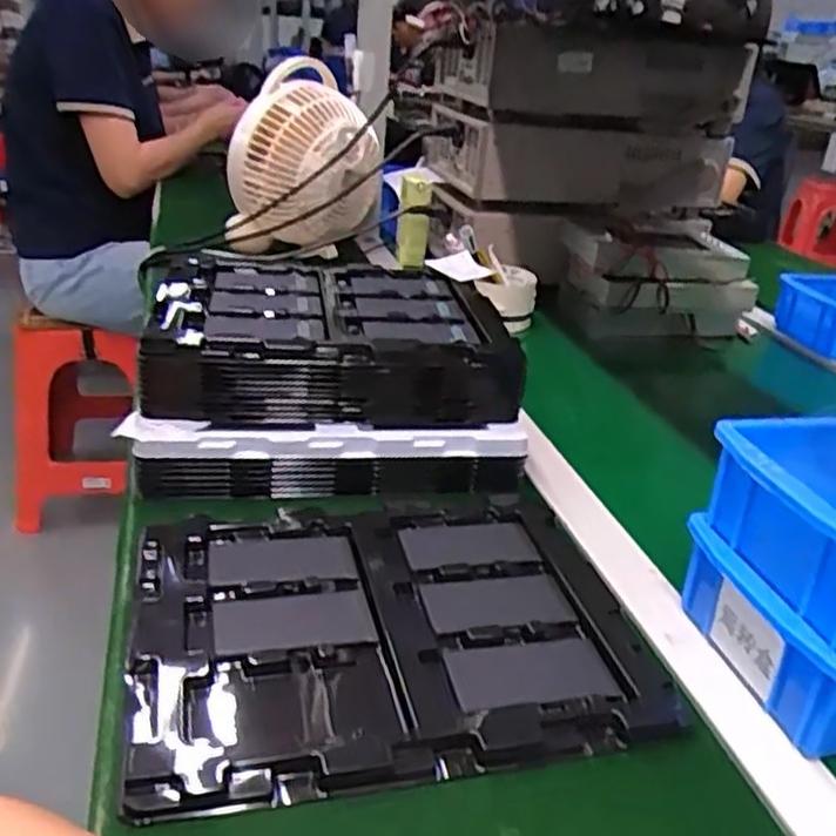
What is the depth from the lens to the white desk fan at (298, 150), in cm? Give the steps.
Opposite edges: (308, 56), (308, 251)
Actual size parallel to the image plane ≈ 24.7 cm
Size in pixels = 251 - 56 = 195 px
Focal length ≈ 810 px
Distance = focal length · actual size / size in pixels = 810 · 24.7 / 195 = 102.6 cm
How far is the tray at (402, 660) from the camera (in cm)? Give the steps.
Opposite edges: (124, 750), (677, 688)
Actual size parallel to the image plane ≈ 32.0 cm
Size in pixels = √((677 - 124)² + (750 - 688)²) = 556 px
Distance = focal length · actual size / size in pixels = 810 · 32.0 / 556 = 46.6 cm
